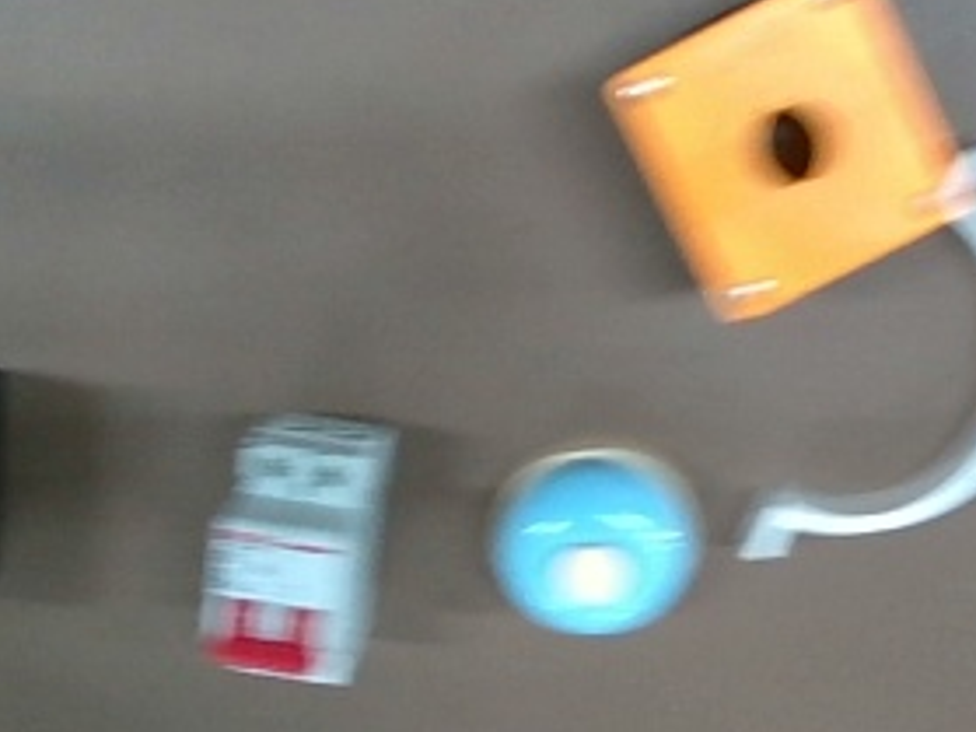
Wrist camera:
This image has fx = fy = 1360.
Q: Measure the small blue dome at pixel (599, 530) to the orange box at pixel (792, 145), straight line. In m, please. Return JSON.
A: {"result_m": 0.134}
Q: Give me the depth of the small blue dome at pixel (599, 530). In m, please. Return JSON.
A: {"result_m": 0.426}
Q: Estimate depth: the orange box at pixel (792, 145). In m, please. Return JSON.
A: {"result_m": 0.385}
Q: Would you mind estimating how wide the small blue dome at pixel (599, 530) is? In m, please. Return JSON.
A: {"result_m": 0.068}
